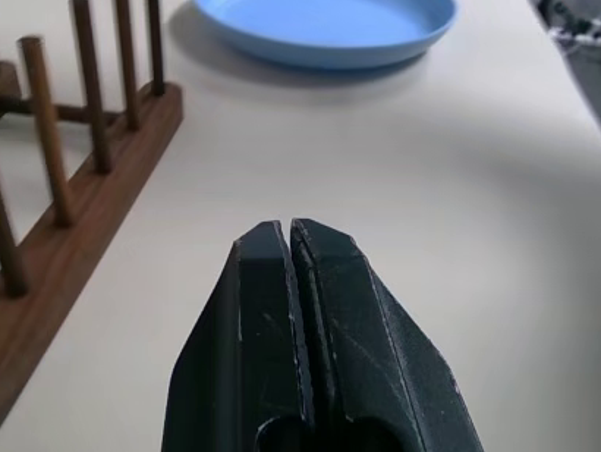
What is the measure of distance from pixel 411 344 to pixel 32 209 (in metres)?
0.232

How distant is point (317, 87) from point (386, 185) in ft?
0.346

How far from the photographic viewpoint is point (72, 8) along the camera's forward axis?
208 millimetres

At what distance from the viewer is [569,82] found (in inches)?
15.88

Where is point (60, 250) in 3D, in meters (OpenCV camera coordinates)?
(-0.093, 0.010, 0.216)

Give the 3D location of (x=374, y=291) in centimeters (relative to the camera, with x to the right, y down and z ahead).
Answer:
(0.9, 0.8, 7.7)

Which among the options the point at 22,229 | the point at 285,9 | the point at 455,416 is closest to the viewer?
the point at 455,416

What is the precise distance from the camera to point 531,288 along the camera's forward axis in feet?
0.822

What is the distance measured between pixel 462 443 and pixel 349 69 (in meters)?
0.348

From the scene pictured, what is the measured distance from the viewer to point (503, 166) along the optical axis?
1.048ft

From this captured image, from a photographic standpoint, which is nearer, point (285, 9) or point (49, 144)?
point (49, 144)

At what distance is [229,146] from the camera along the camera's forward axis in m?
0.313

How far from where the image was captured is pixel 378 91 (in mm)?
372

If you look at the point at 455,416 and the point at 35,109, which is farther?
the point at 35,109

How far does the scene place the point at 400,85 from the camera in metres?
0.379

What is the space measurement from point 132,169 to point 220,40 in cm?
17.8

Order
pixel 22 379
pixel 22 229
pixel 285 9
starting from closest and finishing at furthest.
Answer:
1. pixel 22 379
2. pixel 22 229
3. pixel 285 9

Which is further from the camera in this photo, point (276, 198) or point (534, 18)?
point (534, 18)

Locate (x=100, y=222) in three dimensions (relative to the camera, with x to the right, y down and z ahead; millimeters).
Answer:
(-85, -1, 239)

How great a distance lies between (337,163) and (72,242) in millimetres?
144

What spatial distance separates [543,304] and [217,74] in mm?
237

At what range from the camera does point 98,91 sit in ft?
0.766

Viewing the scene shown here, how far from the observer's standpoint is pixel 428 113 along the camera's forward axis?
35.5 centimetres
